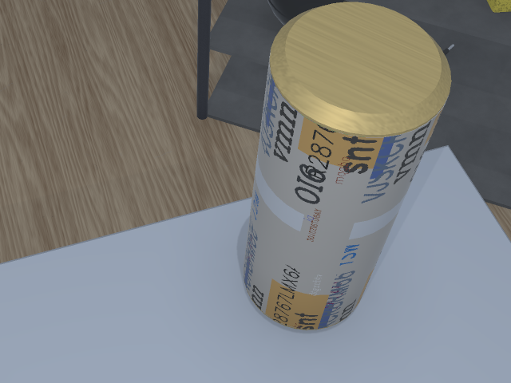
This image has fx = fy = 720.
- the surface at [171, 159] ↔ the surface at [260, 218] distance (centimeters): 95.8
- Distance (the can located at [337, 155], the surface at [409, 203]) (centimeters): 14.9
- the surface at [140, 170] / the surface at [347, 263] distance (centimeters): 95.8
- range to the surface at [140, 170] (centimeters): 118.2
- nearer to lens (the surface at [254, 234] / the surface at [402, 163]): surface at [402, 163]
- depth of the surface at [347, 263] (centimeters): 25.2
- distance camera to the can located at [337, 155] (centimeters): 20.2
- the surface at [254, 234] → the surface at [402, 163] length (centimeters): 7.6
